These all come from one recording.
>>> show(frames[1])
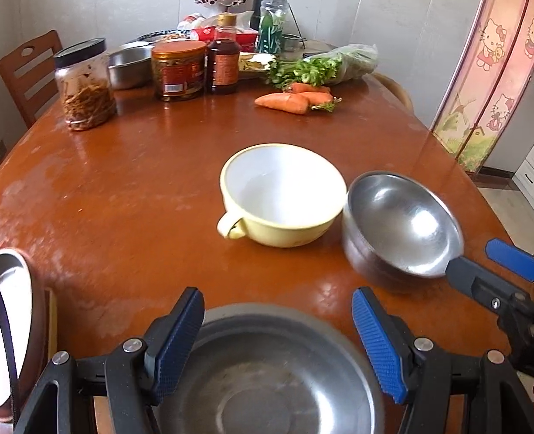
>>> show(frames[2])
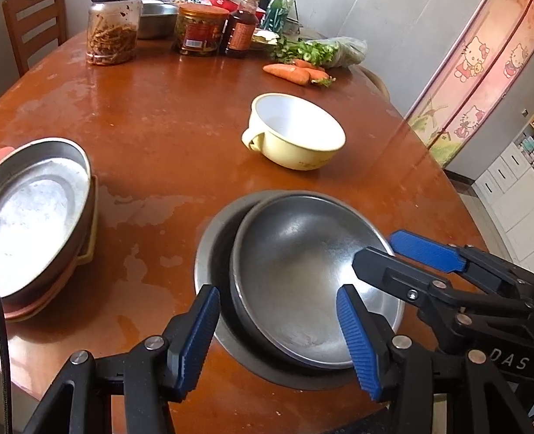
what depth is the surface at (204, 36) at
Approx. 15.9 inches
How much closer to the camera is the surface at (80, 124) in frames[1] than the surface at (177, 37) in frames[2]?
2.7 inches
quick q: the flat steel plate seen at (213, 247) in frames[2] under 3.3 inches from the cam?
No
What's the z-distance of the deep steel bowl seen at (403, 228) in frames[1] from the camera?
Approx. 9.1 inches
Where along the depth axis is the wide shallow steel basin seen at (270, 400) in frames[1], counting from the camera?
Approx. 5.9 inches
